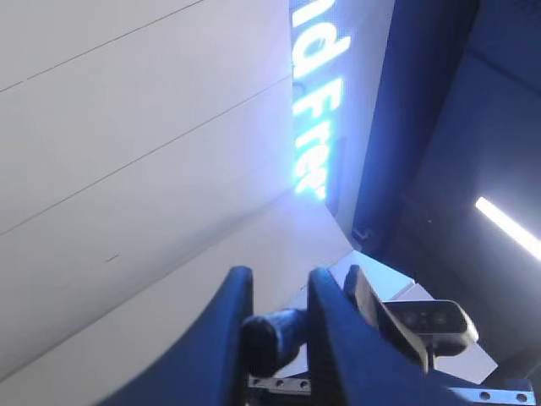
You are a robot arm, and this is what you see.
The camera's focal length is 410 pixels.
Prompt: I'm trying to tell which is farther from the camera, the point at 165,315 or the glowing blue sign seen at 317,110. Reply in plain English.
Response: Of the point at 165,315 and the glowing blue sign seen at 317,110, the more distant from the viewpoint is the point at 165,315.

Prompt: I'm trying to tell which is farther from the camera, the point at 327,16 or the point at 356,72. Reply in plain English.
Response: Of the point at 327,16 and the point at 356,72, the more distant from the viewpoint is the point at 356,72.

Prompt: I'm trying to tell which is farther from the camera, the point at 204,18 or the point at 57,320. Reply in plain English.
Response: Of the point at 204,18 and the point at 57,320, the more distant from the viewpoint is the point at 57,320.

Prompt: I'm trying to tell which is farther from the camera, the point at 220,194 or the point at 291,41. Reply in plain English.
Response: Of the point at 220,194 and the point at 291,41, the more distant from the viewpoint is the point at 220,194.

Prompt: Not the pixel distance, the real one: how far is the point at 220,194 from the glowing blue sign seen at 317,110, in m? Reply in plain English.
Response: In the real scene, the point at 220,194 and the glowing blue sign seen at 317,110 are separated by 0.49 m, point to point.

